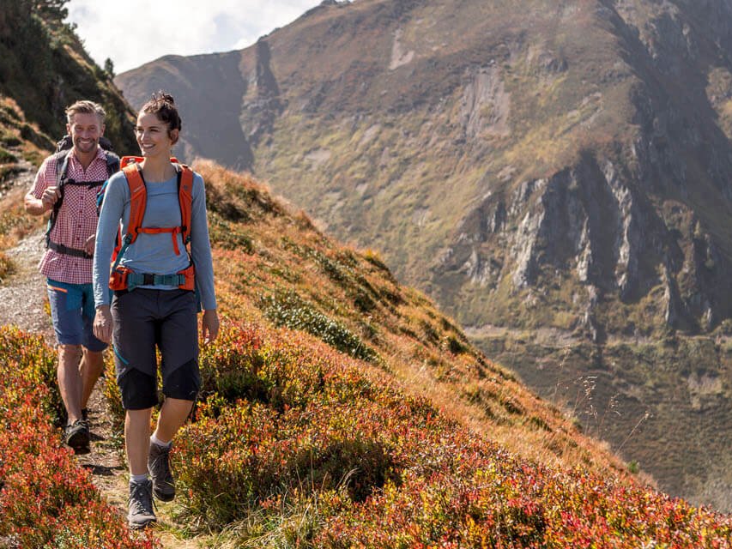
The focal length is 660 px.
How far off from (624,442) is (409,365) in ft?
14.1

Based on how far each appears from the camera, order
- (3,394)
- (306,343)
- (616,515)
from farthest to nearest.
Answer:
(306,343), (3,394), (616,515)

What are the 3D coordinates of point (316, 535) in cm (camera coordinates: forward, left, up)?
(396, 31, -157)

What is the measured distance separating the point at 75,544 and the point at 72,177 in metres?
3.07

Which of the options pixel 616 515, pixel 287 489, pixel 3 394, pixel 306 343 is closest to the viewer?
pixel 616 515

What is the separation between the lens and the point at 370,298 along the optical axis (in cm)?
1780

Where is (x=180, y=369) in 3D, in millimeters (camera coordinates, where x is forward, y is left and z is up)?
(4133, 1201, -618)

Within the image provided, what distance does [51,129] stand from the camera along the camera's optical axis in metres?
30.7

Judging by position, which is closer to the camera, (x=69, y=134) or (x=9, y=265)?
(x=69, y=134)

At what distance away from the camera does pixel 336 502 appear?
13.9ft

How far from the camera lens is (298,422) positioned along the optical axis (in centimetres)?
519

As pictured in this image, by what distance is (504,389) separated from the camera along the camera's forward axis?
15228 millimetres

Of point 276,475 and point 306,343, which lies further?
point 306,343

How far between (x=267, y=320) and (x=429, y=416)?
3906 mm

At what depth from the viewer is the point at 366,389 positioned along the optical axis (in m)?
6.57

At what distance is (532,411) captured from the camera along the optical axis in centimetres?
1456

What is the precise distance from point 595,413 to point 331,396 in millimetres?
5475

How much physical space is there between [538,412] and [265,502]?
1156 cm

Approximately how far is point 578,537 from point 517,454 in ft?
9.21

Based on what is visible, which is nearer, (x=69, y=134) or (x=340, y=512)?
(x=340, y=512)

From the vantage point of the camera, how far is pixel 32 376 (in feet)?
18.7

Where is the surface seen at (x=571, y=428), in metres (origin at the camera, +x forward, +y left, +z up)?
(15.61, -4.50, -3.44)

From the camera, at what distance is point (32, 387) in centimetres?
562
